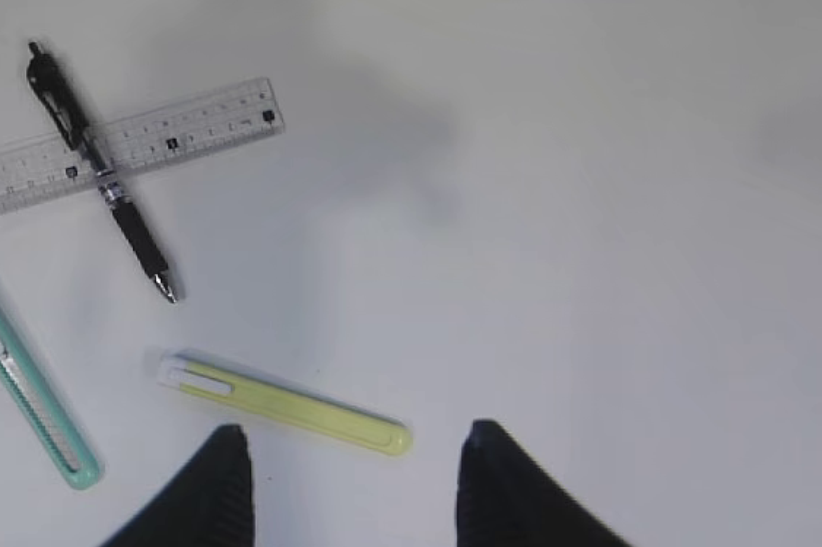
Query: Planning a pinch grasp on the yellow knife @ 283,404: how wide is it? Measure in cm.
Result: 1.7 centimetres.
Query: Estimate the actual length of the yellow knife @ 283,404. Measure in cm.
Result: 12.9 centimetres.
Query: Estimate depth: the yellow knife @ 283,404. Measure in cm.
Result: 35.2 centimetres.
